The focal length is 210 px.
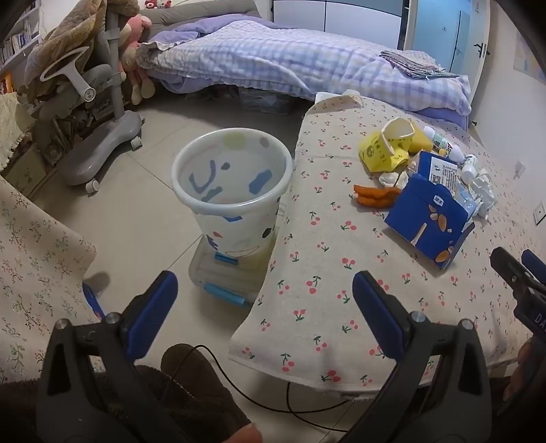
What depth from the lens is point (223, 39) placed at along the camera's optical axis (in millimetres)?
705

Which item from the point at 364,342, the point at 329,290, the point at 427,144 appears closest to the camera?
the point at 364,342

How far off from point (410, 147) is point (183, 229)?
2.023ft

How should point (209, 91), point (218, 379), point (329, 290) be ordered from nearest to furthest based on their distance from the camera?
1. point (329, 290)
2. point (218, 379)
3. point (209, 91)

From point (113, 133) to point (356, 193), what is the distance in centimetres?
113.0

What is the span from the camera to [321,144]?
326mm

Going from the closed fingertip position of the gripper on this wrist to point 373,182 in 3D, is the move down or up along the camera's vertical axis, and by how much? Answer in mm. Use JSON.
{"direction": "up", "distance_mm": 80}

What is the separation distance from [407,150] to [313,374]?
0.35 metres

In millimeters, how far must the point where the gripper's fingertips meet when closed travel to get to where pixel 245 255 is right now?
285

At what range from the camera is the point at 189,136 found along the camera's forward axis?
2.993ft

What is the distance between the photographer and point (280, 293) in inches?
7.36

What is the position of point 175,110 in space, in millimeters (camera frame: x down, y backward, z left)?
(-654, -1117, 558)

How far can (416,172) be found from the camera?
0.21 m

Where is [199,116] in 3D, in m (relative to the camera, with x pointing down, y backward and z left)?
(-0.551, -1.040, 0.365)

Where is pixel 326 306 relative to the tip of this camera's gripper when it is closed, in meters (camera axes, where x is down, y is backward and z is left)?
(0.048, -0.042, -0.056)

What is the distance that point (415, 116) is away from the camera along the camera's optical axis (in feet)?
1.35

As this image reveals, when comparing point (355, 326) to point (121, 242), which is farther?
point (121, 242)

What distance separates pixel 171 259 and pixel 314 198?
459 millimetres

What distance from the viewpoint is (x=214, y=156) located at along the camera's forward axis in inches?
15.23

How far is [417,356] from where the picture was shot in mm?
41

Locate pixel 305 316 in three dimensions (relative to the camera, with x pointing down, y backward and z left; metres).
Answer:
(0.091, -0.170, -0.036)

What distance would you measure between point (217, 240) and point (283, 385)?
363 mm

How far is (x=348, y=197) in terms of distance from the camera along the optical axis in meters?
0.25

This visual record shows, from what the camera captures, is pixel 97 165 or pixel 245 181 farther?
pixel 97 165

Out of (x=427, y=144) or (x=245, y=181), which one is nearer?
(x=427, y=144)

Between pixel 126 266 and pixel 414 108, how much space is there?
94.7cm

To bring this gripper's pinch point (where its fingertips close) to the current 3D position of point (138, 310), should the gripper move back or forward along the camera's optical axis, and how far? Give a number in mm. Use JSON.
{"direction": "back", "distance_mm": 66}
